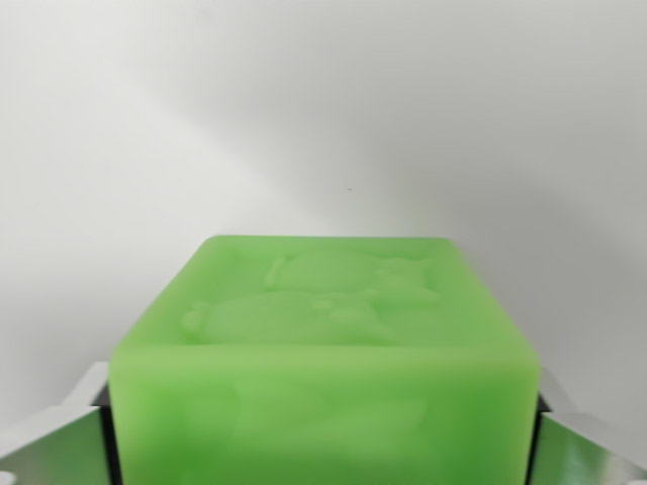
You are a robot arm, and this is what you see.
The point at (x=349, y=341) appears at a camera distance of 0.079 m.
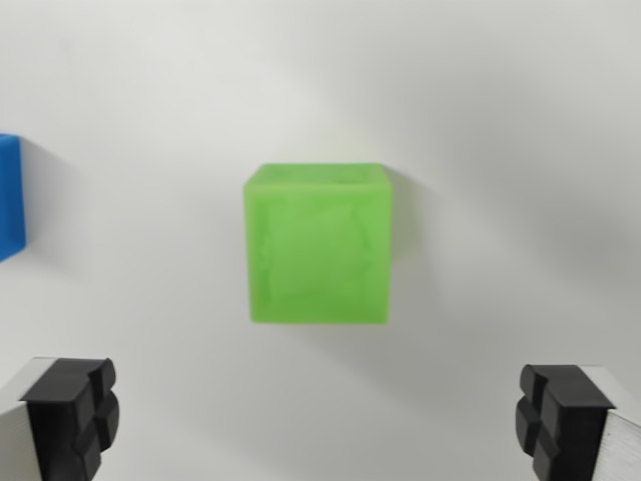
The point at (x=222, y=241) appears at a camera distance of 0.240 m.
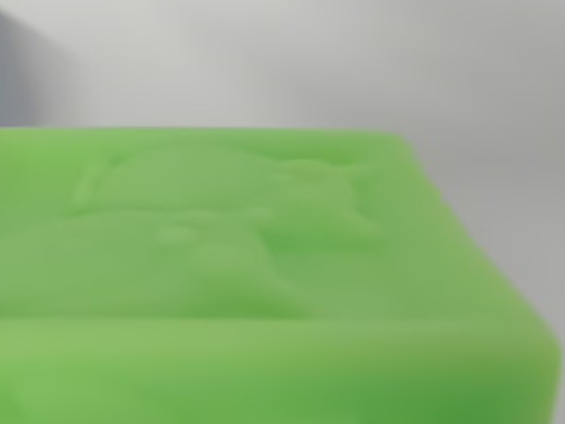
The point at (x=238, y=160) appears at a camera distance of 0.100 m.
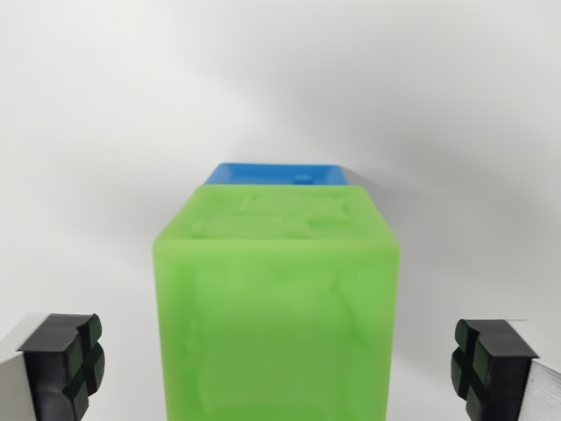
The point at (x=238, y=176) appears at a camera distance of 0.183 m.
